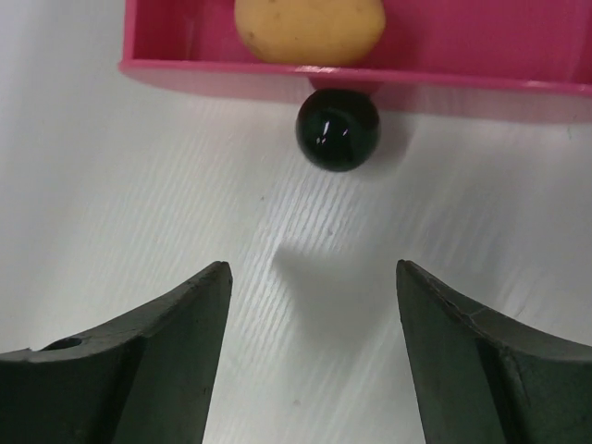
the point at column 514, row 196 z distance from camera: 145 millimetres
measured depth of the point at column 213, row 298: 123 millimetres
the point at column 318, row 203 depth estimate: 170 millimetres
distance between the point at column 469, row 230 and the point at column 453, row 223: 6 millimetres
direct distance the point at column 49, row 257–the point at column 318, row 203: 152 millimetres
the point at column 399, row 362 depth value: 161 millimetres
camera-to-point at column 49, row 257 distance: 219 millimetres
